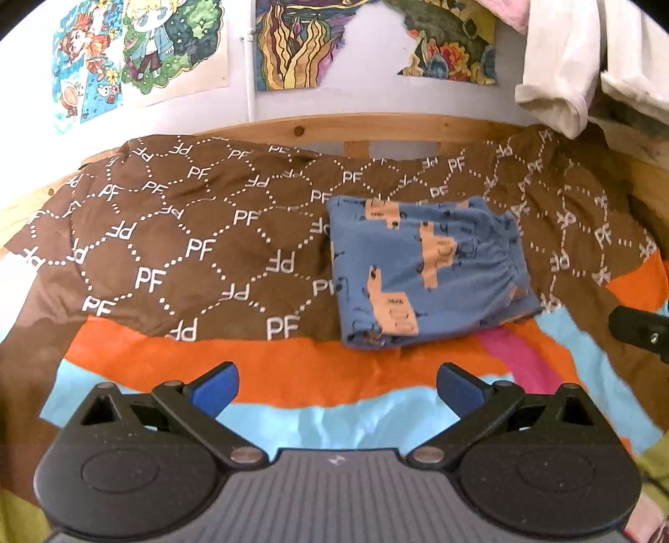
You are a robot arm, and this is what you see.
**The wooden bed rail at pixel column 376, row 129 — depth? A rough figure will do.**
0.54 metres

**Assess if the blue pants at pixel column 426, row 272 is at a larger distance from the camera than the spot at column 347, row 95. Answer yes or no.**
No

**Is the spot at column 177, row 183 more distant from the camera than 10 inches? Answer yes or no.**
Yes

